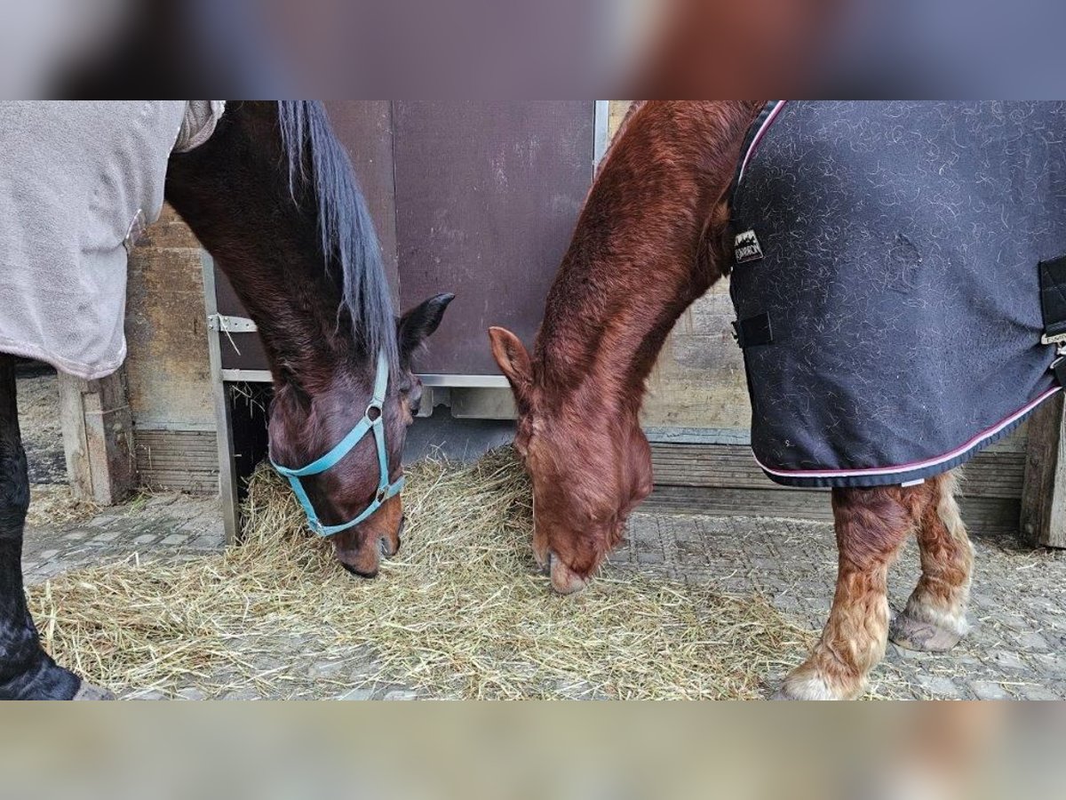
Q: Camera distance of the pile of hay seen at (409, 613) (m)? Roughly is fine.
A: 2.0 m.
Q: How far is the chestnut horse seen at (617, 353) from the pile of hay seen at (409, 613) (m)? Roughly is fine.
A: 0.9 m.
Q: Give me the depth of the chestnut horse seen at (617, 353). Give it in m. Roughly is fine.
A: 1.8 m.
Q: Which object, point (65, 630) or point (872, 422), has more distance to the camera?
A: Point (65, 630).
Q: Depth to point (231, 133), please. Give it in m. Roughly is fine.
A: 1.5 m.
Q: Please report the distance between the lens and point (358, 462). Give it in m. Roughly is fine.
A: 1.9 m.
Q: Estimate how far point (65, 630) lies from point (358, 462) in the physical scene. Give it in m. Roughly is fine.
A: 0.8 m.
